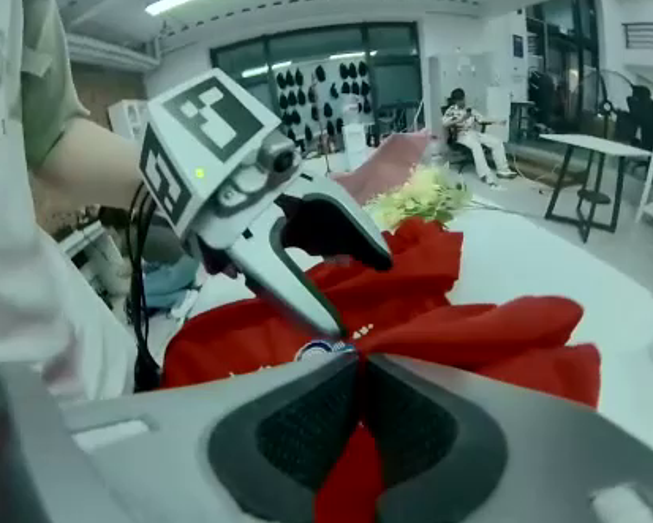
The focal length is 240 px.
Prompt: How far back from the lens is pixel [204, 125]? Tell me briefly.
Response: Pixel [204, 125] sits 125 millimeters from the camera.

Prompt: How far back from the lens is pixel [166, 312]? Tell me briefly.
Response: Pixel [166, 312] sits 1748 millimeters from the camera.

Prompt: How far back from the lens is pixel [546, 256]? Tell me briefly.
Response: Pixel [546, 256] sits 266 millimeters from the camera.

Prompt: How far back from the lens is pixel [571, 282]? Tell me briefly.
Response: Pixel [571, 282] sits 216 millimeters from the camera.

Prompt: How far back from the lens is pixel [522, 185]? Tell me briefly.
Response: Pixel [522, 185] sits 2243 millimeters from the camera.

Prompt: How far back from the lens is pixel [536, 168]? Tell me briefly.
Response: Pixel [536, 168] sits 2394 millimeters from the camera.

